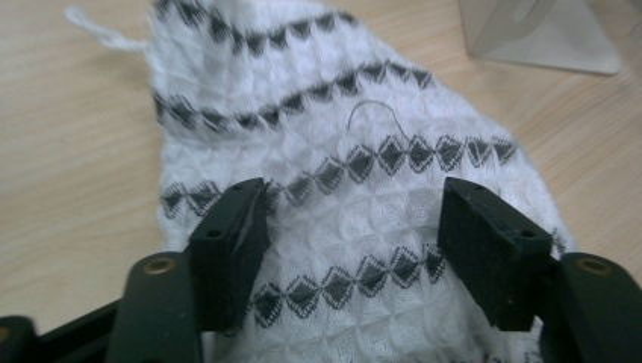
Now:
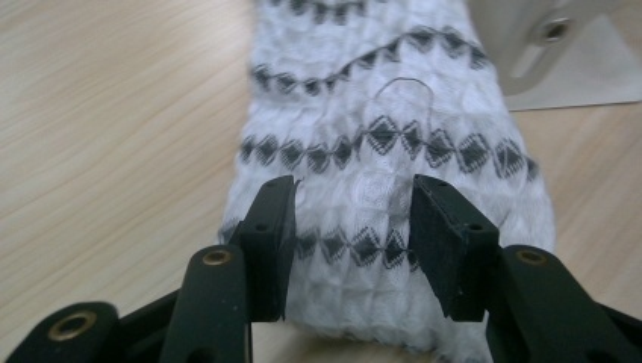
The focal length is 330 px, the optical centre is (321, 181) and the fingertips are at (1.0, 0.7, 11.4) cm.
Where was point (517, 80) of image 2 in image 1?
[515, 27]
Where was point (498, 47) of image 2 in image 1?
out of view
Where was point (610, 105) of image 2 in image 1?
[587, 73]
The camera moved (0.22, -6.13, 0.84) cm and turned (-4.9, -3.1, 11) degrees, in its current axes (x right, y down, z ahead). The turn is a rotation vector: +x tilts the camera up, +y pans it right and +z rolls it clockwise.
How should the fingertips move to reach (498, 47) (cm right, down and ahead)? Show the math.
In image 1: out of view, so can't triangulate
Depth by eye ≈ 12.0 cm
Right of the camera = (x - centre x) × depth / focal length = (498 - 321) × 12.0 / 330 = 6.4 cm
Down from the camera = (y - centre y) × depth / focal length = (47 - 181) × 12.0 / 330 = -4.9 cm
Offset = (right, down, depth) - fingertips = (6.4, -4.9, 12.0) - (1.0, 0.7, 11.4) = (5.4, -5.6, 0.6) cm
Between the fingers? no
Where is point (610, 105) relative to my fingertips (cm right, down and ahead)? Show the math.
In image 1: (587, 73)
Lens distortion: small
Without the rotation = (587, 73) rotated by (4.9, 3.1, -11) degrees = (598, -21)
Shift in y = -21 - 105 = -126 px
Pixels from centre = -21 - 181 = -202 px
Depth = (focal length × move down - pixels from centre × move ahead) / shift = (330 × (-6.13) - (-202) × 0.84) / (-126) = (-2022.9 - (-169.68)) / (-126) = -1853.22 / (-126) = 14.7 cm
Right of the camera ≈ 13.1 cm
Down from the camera ≈ -3.5 cm
Offset = (right, down, depth) - fingertips = (13.1, -3.5, 14.7) - (1.0, 0.7, 11.4) = (12.1, -4.2, 3.3) cm
Between the fingers? no
